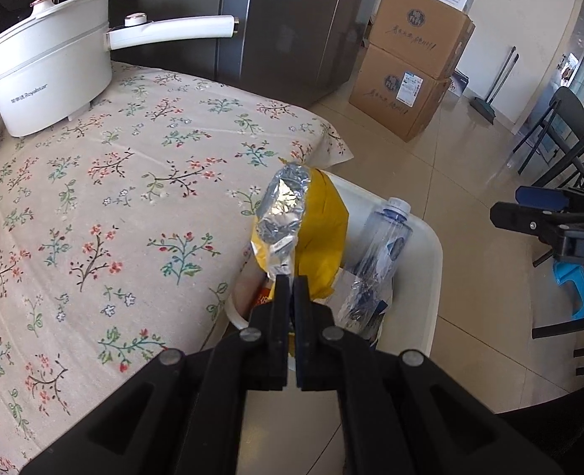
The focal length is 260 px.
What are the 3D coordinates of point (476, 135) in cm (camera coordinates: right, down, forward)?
(122.1, -64.2, 127.2)

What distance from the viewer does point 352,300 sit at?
354mm

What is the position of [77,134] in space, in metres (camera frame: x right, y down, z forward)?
(-0.278, -0.126, 0.224)

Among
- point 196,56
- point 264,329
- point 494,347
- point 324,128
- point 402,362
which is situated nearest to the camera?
point 402,362

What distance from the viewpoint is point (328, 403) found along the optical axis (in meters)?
0.404

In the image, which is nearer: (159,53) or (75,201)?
(75,201)

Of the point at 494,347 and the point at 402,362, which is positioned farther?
the point at 494,347

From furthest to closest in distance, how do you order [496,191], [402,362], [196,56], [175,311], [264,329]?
[496,191], [196,56], [175,311], [264,329], [402,362]

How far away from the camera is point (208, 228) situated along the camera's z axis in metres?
0.193

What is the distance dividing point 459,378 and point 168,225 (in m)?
0.681

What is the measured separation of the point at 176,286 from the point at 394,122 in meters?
1.027

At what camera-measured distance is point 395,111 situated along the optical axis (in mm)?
879

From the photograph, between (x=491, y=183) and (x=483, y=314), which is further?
(x=491, y=183)

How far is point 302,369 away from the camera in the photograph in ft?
0.240

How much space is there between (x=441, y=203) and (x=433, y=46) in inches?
22.47

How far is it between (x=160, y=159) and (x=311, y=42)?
59.8 cm

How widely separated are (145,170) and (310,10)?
58.0cm

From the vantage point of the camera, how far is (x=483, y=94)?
5.338 ft

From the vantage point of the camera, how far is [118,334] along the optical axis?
0.135 m

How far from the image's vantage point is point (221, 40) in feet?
1.250

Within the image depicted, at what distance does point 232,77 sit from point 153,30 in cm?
22.1

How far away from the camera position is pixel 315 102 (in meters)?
0.926

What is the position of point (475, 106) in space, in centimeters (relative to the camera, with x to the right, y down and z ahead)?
(159.7, -109.0, 158.7)
